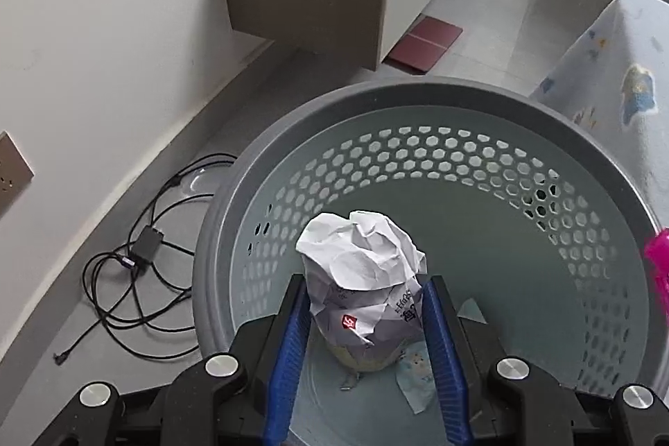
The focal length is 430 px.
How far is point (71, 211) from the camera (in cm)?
54.8
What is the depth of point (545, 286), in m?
0.32
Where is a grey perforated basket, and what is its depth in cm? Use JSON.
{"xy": [526, 218], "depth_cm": 31.8}
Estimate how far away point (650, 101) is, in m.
0.33
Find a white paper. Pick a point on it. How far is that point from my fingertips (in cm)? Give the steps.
Where the fingertips would meet: pixel (367, 290), depth ≈ 13.1 cm
White paper: pixel (365, 265), depth ≈ 10.3 cm
Forward = object depth − fingertip depth = 10.3 − 13.1 = -2.8 cm
Right of the fingertips ≈ 0.0 cm
Down from the fingertips ≈ -1.4 cm
Total distance = √(forward² + right² + down²) = √((-2.8)² + 0.0² + (-1.4)²) = 3.1 cm
